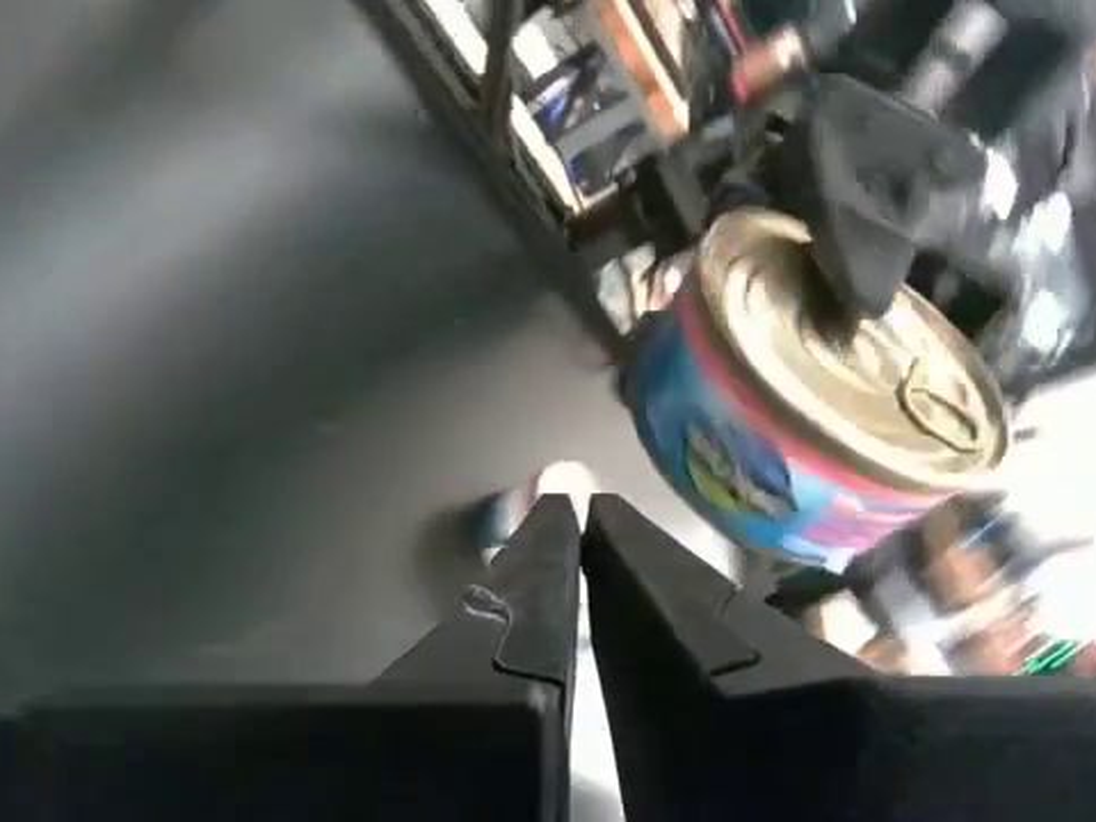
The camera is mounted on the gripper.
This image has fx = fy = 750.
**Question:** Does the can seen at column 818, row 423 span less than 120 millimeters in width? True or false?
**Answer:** True.

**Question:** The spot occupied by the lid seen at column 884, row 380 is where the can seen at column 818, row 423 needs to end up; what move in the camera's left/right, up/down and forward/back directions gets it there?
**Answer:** Right by 26 millimeters, up by 10 millimeters and forward by 26 millimeters.

